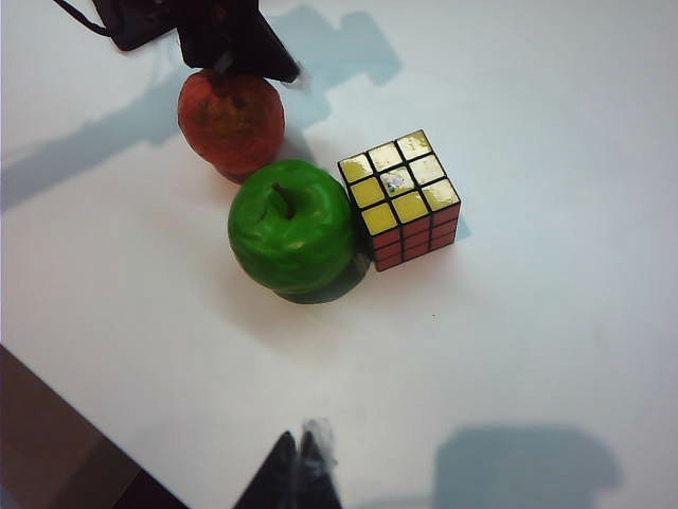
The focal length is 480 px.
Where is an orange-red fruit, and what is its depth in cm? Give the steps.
Position in the image: (231, 117)
Endpoints: (196, 152), (267, 81)
Size in pixels = √((267 - 196)² + (152 - 81)²) = 100 px
True size ≈ 6.6 cm
Depth = focal length · true size / size in pixels = 480 · 6.6 / 100 = 31.7 cm
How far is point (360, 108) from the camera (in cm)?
38.0
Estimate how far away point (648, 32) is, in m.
0.37
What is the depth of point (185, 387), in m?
0.31
